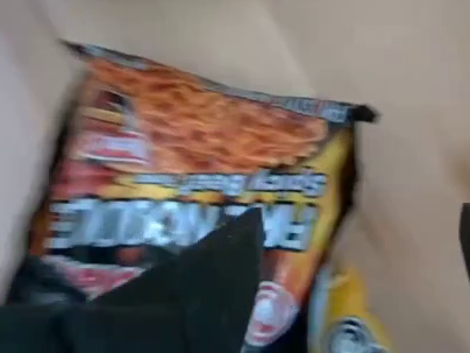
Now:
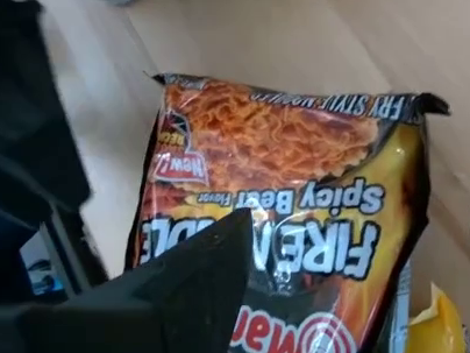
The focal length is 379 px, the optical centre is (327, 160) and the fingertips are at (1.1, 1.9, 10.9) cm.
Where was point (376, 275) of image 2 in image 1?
[314, 247]
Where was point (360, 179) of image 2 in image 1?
[305, 169]
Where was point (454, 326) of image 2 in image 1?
[363, 287]
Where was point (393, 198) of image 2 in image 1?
[332, 185]
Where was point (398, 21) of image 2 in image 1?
[320, 32]
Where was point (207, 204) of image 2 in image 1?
[145, 185]
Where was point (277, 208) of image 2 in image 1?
[226, 190]
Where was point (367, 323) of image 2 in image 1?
[304, 286]
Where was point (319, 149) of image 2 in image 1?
[275, 141]
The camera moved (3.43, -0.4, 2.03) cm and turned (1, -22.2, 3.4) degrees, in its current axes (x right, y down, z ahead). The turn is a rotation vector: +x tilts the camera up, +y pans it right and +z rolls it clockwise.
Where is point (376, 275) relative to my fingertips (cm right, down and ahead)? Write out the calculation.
In image 1: (314, 247)
Lens distortion: small
Corrected for the turn = (314, 247) rotated by (-1, 22.2, -3.4) degrees = (473, 256)
Shift in x = 473 − 376 = 97 px
Pixels from centre = 473 − 327 = 146 px
Depth = (focal length × move right − pixels from centre × move ahead) ÷ shift = (379 × 3.43 − 146 × 2.03) ÷ 97 = (1299.97 − 296.38) ÷ 97 = 1003.59 ÷ 97 = 10.3 cm
Right of the camera = (x − centre x) × depth ÷ focal length = (376 − 327) × 10.3 ÷ 379 = 1.3 cm
Down from the camera = (y − centre y) × depth ÷ focal length = (275 − 160) × 10.3 ÷ 379 = 3.1 cm
Offset = (right, down, depth) − fingertips = (1.3, 3.1, 10.3) − (1.1, 1.9, 10.9) = (0.2, 1.2, -0.6) cm
Between the fingers? yes
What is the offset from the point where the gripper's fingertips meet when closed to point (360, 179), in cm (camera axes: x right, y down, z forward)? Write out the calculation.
In image 1: (305, 169)
Lens distortion: small
Corrected for the turn = (305, 169) rotated by (-1, 22.2, -3.4) degrees = (457, 173)
Shift in x = 457 − 360 = 97 px
Pixels from centre = 457 − 327 = 130 px
Depth = (focal length × move right − pixels from centre × move ahead) ÷ shift = (379 × 3.43 − 130 × 2.03) ÷ 97 = (1299.97 − 263.9) ÷ 97 = 1036.07 ÷ 97 = 10.7 cm
Right of the camera = (x − centre x) × depth ÷ focal length = (360 − 327) × 10.7 ÷ 379 = 0.9 cm
Down from the camera = (y − centre y) × depth ÷ focal length = (179 − 160) × 10.7 ÷ 379 = 0.5 cm
Offset = (right, down, depth) − fingertips = (0.9, 0.5, 10.7) − (1.1, 1.9, 10.9) = (-0.2, -1.4, -0.2) cm
Between the fingers? maybe
